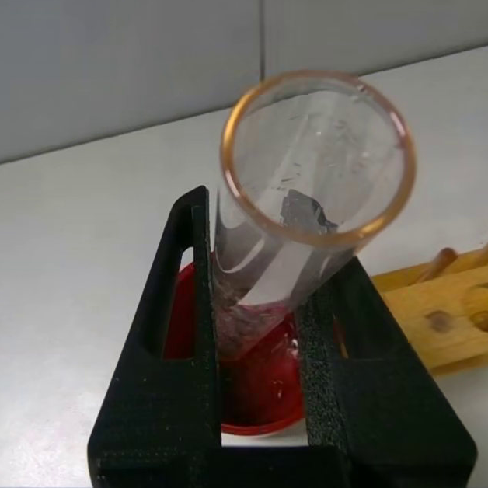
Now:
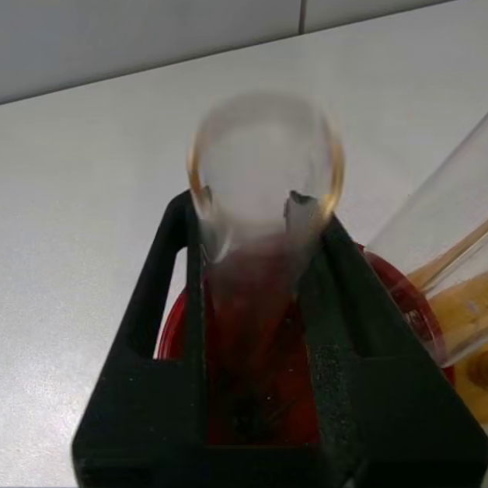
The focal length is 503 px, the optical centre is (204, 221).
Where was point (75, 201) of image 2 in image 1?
[83, 234]
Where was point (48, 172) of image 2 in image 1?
[61, 213]
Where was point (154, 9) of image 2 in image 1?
[141, 87]
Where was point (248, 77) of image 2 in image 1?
[216, 134]
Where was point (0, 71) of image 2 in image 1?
[22, 135]
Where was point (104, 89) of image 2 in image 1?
[104, 146]
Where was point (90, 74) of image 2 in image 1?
[92, 135]
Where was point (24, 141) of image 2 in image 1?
[41, 189]
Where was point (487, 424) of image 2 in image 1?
hidden
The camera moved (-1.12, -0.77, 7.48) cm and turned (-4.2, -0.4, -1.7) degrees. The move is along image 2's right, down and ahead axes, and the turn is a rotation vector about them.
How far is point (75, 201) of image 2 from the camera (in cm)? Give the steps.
In image 1: (83, 234)
Lens distortion: small
With the camera's turn undone = (83, 234) rotated by (4.2, 0.4, 1.7) degrees = (87, 194)
Shift in x = 87 − 75 = 12 px
Pixels from centre = 87 − 204 = -117 px
Depth = (focal length × move right − pixels from centre × move ahead) ÷ shift = (503 × (-1.12) − (-117) × 7.48) ÷ 12 = (-563.36 − (-875.16)) ÷ 12 = 311.8 ÷ 12 = 26.0 cm
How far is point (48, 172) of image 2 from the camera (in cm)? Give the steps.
In image 1: (61, 213)
Lens distortion: small
With the camera's turn undone = (61, 213) rotated by (4.2, 0.4, 1.7) degrees = (65, 172)
Shift in x = 65 − 48 = 17 px
Pixels from centre = 65 − 204 = -139 px
Depth = (focal length × move right − pixels from centre × move ahead) ÷ shift = (503 × (-1.12) − (-139) × 7.48) ÷ 17 = (-563.36 − (-1039.72)) ÷ 17 = 476.36 ÷ 17 = 28.0 cm
